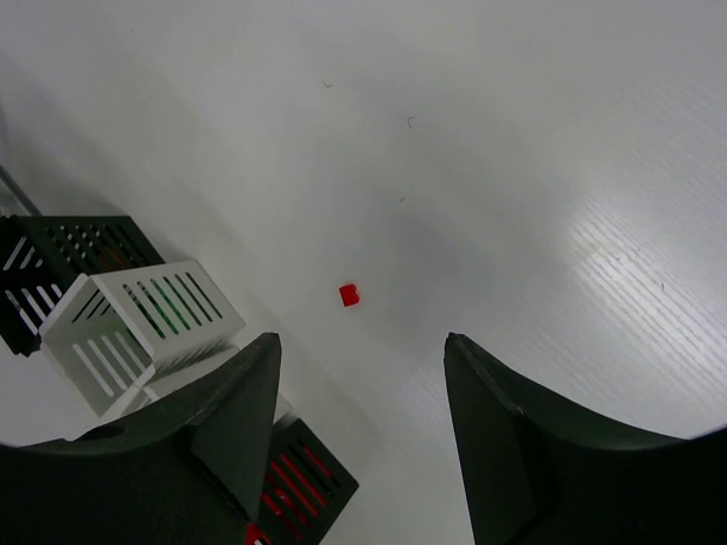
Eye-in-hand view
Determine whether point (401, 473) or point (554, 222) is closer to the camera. point (554, 222)
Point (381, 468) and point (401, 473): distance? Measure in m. 0.017
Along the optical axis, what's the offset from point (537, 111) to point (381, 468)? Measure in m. 0.070
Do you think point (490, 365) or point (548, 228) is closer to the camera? point (490, 365)
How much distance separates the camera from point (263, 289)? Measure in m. 0.393
